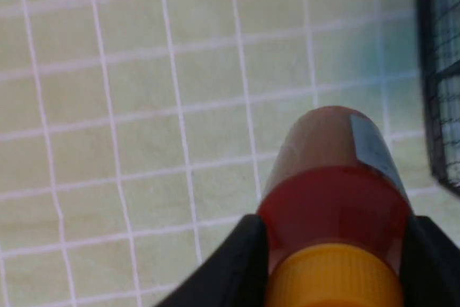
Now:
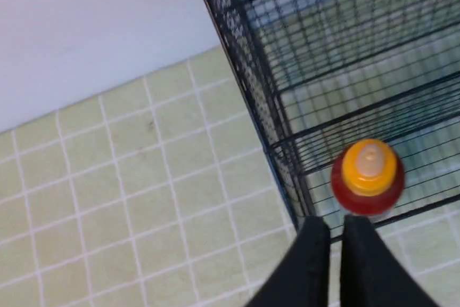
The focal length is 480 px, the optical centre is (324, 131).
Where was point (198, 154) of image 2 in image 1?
[283, 9]
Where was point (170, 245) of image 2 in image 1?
[231, 128]
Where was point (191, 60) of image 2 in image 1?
out of view
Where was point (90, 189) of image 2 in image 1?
[122, 28]
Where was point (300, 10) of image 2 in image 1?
out of view
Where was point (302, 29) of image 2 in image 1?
out of view
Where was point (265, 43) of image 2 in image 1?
out of view
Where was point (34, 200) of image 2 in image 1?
[40, 28]
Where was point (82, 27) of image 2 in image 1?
out of view
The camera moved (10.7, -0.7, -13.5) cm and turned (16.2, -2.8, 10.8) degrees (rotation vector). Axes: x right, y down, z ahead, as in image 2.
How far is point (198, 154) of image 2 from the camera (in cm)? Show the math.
In image 1: (283, 9)
Lens distortion: small
With the camera's turn undone = (283, 9) rotated by (-16.2, 2.8, -10.8) degrees = (299, 154)
Disparity in x = 299 − 198 = 101 px
Pixels from centre = 299 − 324 = -25 px
Depth = (focal length × move right − pixels from centre × move ahead) / disparity = (480 × 10.7 − (-25) × (-13.5)) / 101 = (5136 − 337.5) / 101 = 4798.5 / 101 = 47.5 cm
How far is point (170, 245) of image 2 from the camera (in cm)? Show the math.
In image 1: (231, 128)
Lens distortion: small
With the camera's turn undone = (231, 128) rotated by (-16.2, 2.8, -10.8) degrees = (266, 282)
Disparity in x = 266 − 170 = 96 px
Pixels from centre = 266 − 324 = -58 px
Depth = (focal length × move right − pixels from centre × move ahead) / disparity = (480 × 10.7 − (-58) × (-13.5)) / 96 = (5136 − 783) / 96 = 4353 / 96 = 45.3 cm
